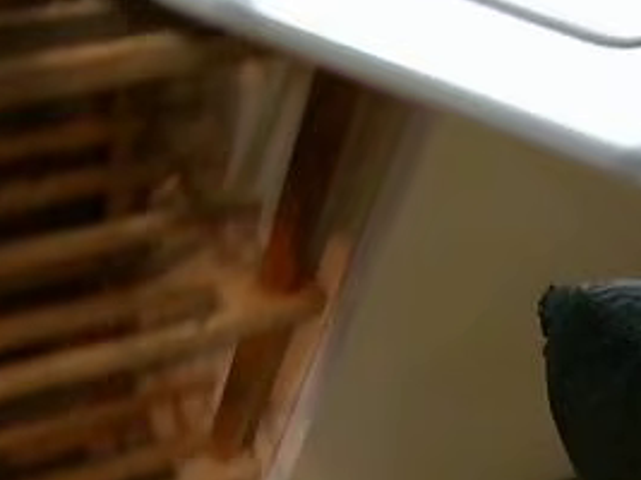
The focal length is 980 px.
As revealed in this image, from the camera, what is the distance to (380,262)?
504 mm

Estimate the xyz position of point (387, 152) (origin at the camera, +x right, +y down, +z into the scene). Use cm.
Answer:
(2.9, -4.0, 45.7)

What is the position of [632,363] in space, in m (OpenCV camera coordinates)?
(0.027, 0.011, 0.092)

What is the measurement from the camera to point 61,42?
0.351m

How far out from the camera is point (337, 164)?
0.489 metres

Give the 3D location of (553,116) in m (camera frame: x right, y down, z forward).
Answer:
(0.054, -0.030, 0.244)

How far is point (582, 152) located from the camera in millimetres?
244

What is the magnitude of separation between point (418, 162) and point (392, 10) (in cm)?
19.0

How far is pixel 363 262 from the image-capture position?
0.511m

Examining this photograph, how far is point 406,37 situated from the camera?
0.835ft

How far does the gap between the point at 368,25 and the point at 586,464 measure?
6.83 inches

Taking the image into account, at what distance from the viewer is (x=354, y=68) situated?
0.841 feet

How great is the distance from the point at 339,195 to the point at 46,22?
7.68 inches

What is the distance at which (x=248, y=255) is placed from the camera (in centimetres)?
57.0

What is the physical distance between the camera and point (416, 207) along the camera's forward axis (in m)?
0.471
